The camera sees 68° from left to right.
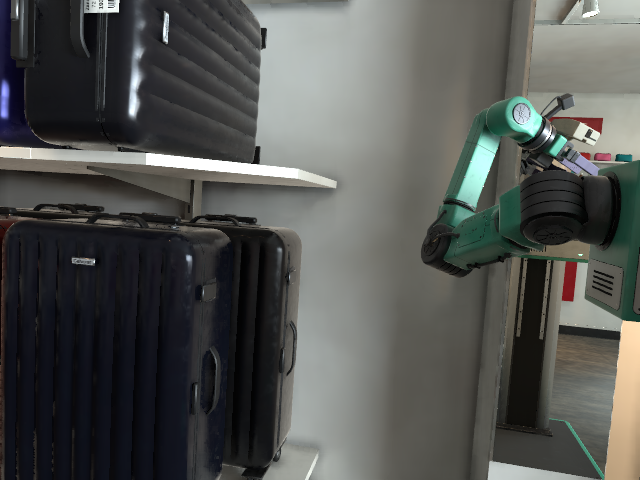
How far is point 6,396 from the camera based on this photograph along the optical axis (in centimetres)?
108.8

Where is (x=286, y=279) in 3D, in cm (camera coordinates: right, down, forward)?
(-9.2, 10.9, 132.0)

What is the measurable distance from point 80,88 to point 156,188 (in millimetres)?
546

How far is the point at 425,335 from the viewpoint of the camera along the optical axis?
1.50m

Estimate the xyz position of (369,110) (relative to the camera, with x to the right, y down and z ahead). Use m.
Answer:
(0.155, -0.405, 1.497)

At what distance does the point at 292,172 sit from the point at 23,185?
1277 mm

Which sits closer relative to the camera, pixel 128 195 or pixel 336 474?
pixel 336 474

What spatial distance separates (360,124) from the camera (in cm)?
150.5

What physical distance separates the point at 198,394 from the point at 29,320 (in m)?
0.41

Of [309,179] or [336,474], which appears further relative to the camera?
[336,474]

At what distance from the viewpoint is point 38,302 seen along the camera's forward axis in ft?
3.45

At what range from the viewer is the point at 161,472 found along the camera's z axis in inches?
39.89

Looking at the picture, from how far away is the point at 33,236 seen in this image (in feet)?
3.45

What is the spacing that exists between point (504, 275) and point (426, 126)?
540 millimetres

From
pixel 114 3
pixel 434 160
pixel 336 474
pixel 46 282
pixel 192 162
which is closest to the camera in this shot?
pixel 114 3

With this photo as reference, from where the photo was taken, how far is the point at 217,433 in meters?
1.19

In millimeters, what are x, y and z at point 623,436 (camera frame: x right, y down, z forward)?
(884, 572, 1393)

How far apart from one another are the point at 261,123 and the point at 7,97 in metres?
0.75

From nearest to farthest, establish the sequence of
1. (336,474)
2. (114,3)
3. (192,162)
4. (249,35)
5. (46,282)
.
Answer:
(114,3)
(192,162)
(46,282)
(249,35)
(336,474)

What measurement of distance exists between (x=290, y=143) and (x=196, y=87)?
0.55 meters

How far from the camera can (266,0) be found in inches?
59.92

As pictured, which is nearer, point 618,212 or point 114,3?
point 618,212

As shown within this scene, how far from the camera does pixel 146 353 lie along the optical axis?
999mm
